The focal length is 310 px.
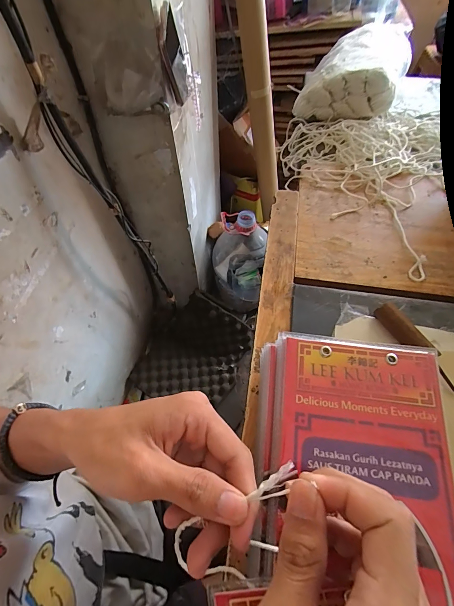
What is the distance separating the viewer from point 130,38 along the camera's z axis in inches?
21.86

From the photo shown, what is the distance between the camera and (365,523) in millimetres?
130

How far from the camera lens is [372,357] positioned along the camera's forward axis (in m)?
0.224

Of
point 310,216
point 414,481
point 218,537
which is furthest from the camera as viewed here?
point 310,216

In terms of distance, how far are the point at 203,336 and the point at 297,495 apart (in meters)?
1.064

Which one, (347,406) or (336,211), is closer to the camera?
(347,406)

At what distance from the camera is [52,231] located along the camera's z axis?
2.107 feet

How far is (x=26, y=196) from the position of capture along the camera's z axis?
56.6cm

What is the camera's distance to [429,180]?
44.9cm

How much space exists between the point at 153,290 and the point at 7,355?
603 millimetres

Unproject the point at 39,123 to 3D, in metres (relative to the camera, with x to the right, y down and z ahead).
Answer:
(-0.325, -0.312, 0.530)

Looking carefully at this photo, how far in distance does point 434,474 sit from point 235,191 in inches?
51.26

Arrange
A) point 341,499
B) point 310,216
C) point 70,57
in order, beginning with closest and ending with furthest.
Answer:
point 341,499
point 310,216
point 70,57

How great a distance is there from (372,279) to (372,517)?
274 millimetres

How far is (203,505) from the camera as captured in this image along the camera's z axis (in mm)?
157

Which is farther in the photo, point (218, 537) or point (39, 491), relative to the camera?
point (39, 491)

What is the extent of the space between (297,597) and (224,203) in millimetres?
1403

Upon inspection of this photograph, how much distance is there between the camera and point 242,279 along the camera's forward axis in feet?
3.777

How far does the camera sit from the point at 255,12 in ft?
3.369

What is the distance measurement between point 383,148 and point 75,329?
0.754 meters

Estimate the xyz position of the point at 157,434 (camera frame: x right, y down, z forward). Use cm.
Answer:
(-4.0, 7.7, 17.8)

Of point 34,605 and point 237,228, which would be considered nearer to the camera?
point 34,605

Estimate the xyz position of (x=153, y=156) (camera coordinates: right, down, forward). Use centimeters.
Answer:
(-17.7, -35.5, 73.9)
